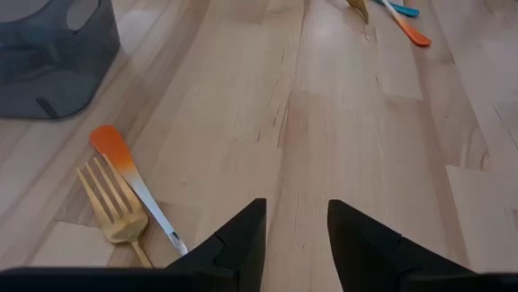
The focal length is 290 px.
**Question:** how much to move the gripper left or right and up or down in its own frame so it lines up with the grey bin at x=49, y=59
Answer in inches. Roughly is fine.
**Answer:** 6 to the left, 2 up

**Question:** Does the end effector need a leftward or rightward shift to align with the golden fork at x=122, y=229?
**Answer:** left

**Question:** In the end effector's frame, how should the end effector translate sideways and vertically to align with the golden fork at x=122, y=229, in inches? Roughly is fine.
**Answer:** 4 to the left, 2 down

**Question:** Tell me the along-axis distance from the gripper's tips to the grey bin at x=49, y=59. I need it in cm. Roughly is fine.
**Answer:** 11

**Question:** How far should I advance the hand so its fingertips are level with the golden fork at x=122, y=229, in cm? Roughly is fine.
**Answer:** 6

